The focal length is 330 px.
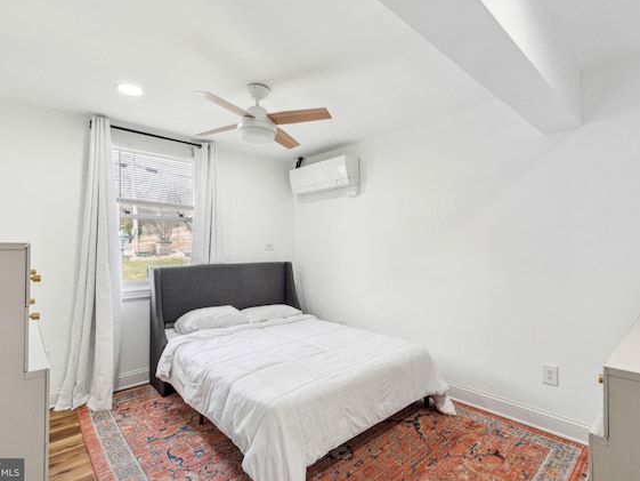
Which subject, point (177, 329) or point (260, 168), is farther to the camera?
point (260, 168)

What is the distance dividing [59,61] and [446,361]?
3550 mm

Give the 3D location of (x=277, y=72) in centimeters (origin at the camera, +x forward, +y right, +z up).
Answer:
(214, -28, 109)

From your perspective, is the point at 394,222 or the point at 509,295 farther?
the point at 394,222

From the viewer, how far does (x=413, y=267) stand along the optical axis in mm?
3098

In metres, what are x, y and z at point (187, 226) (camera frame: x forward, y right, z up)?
(3.55, -1.44, 0.15)

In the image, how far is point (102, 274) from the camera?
9.01ft

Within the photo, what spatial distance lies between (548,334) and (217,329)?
2.58m

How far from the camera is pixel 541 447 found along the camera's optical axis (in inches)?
85.2

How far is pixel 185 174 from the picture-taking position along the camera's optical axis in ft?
11.6

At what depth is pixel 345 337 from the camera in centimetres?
277

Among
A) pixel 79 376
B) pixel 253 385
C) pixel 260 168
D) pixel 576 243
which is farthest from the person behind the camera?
pixel 260 168

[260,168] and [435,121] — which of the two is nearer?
[435,121]

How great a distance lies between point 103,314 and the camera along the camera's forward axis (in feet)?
8.93

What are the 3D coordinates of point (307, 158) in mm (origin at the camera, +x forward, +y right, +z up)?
(4141, -163, 1032)

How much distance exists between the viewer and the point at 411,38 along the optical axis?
182cm

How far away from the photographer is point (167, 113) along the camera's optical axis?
280 centimetres

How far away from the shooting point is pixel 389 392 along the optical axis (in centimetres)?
219

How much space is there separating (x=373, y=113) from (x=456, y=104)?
654 millimetres

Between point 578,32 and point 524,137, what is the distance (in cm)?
73

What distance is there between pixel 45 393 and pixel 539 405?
2880mm

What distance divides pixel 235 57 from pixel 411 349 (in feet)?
7.59

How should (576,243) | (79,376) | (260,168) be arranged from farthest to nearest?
(260,168), (79,376), (576,243)
